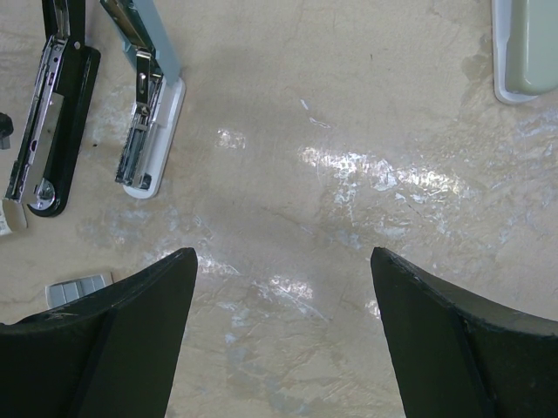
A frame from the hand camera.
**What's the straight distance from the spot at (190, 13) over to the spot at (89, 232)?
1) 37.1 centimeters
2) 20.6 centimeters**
2) 20.6 centimeters

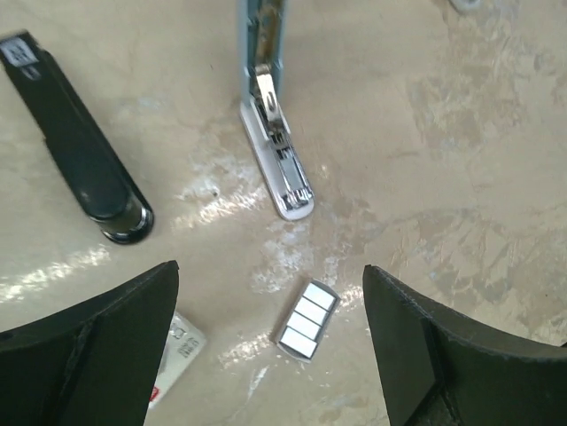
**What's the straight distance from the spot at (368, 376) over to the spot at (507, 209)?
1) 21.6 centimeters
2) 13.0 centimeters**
1) 21.6 centimeters

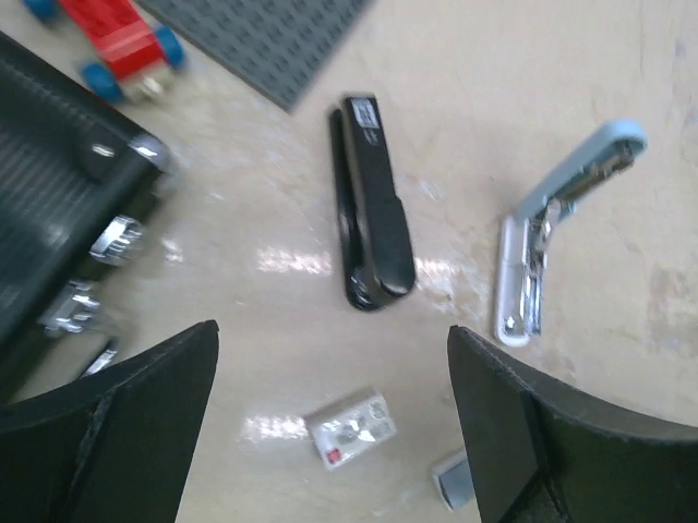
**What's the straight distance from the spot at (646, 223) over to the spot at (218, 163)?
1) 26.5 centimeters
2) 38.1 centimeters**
2) 38.1 centimeters

